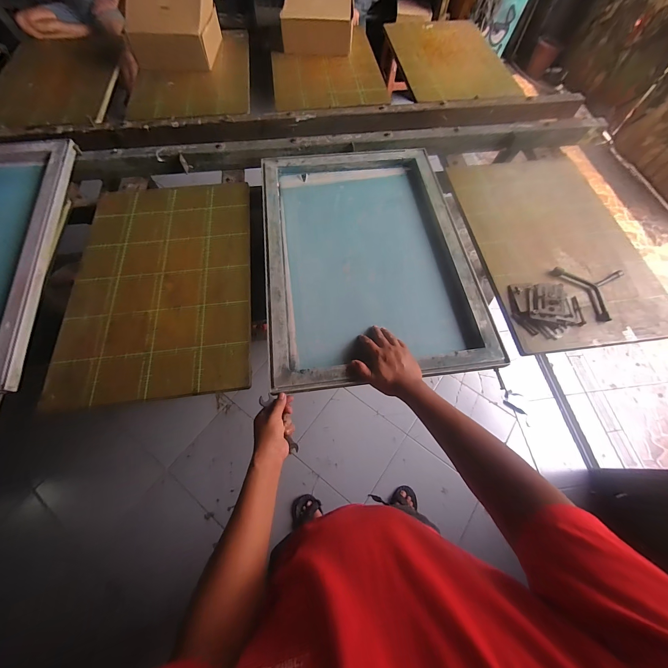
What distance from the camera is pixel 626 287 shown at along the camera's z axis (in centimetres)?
68.3

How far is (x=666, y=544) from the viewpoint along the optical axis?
1.140 meters

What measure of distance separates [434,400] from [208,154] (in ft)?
2.815

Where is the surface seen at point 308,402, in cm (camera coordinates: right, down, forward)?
(-12.8, 35.1, 149.5)

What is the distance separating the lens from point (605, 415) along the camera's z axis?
146.4cm

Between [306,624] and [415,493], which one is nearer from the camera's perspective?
[306,624]

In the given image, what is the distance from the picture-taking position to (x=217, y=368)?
0.588m

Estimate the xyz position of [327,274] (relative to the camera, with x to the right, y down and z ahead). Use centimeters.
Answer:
(-1.6, -14.0, 69.7)

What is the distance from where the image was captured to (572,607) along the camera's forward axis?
0.219m

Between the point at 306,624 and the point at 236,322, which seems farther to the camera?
the point at 236,322

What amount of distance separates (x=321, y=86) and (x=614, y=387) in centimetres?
196.7

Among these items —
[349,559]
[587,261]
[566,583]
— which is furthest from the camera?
[587,261]

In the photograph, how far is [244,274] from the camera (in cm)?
70.2

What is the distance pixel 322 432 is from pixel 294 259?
990mm

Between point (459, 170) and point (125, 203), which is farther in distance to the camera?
point (459, 170)

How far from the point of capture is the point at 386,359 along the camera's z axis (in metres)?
0.548

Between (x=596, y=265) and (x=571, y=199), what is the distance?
0.810 feet

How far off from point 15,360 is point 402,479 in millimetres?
1332

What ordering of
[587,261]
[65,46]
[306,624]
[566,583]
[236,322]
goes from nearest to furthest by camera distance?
[566,583]
[306,624]
[236,322]
[587,261]
[65,46]

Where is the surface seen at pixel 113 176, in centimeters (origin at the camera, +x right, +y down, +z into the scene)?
(-60.8, -43.2, 80.9)

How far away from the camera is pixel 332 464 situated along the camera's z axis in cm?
137.0

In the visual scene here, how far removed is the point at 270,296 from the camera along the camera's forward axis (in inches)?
25.18

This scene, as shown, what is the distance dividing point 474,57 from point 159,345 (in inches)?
57.45
